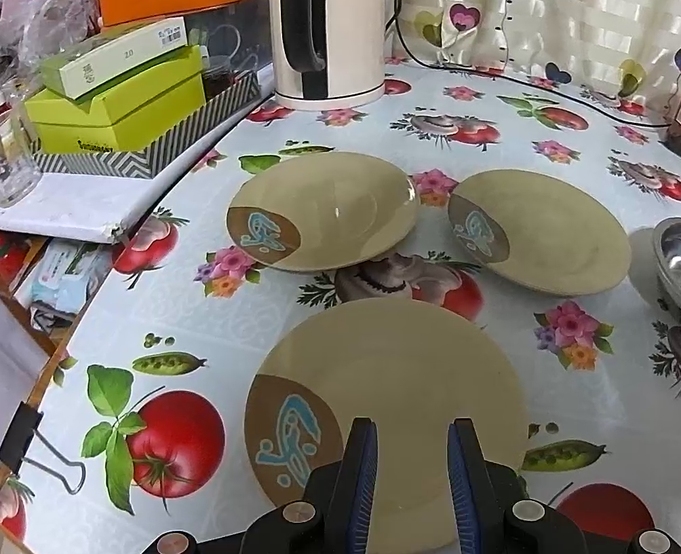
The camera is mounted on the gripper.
What's the distance to the spot at (528, 93) from the camera position?
(1) 1159 millimeters (2) 241 millimeters (3) 529 millimeters
-> (3) 529 millimeters
How far from the camera would you say the spot at (513, 323) is?
(1) 250 millimeters (2) 121 millimeters
-> (1) 250 millimeters
Measure how far the spot at (644, 508) and the spot at (490, 445) are from each other.
(1) 206 millimeters (2) 145 millimeters (3) 102 millimeters (4) 294 millimeters
-> (3) 102 millimeters
Hey, which is nearer the camera, the spot at (644, 508) or the spot at (108, 58)?
(1) the spot at (644, 508) (2) the spot at (108, 58)
-> (1) the spot at (644, 508)
nearer the camera? the spot at (490, 445) or the spot at (367, 41)
(1) the spot at (490, 445) (2) the spot at (367, 41)
-> (1) the spot at (490, 445)
